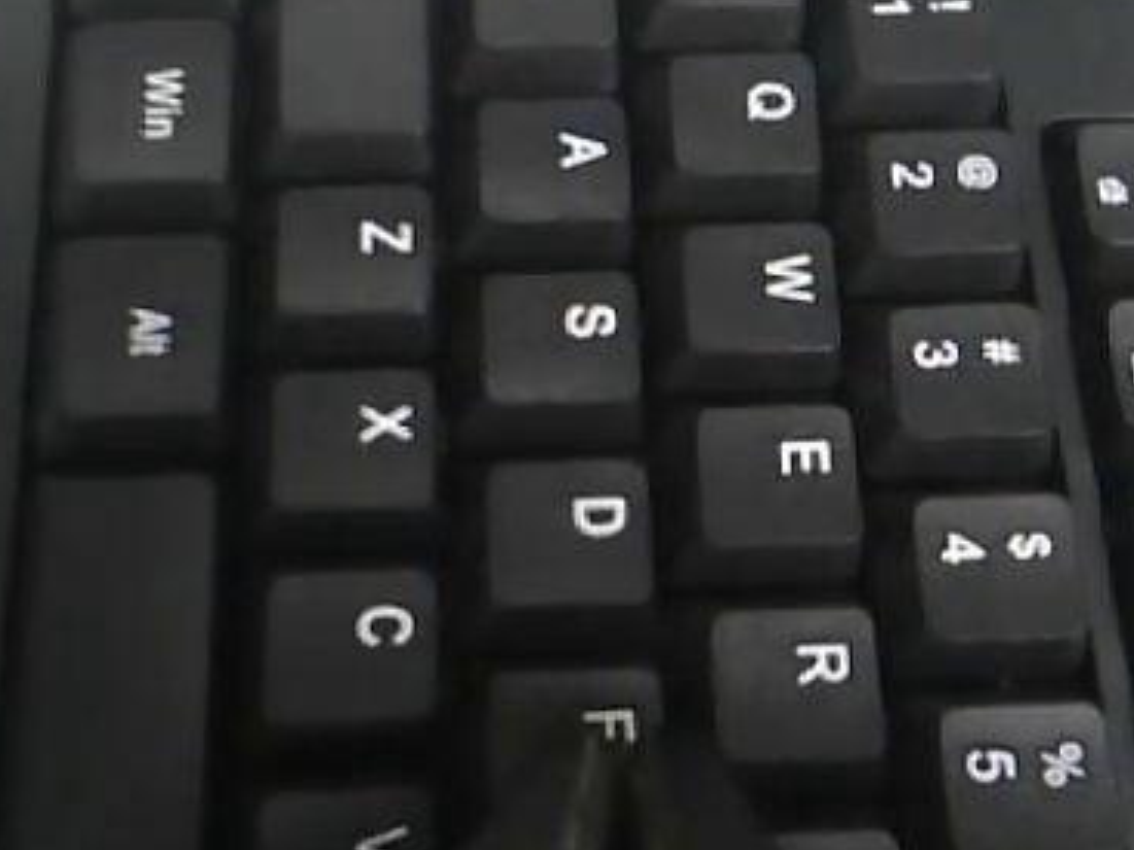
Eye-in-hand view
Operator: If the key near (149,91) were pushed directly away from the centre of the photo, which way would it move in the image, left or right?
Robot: Left.
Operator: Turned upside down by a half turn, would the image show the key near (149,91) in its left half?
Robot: No.
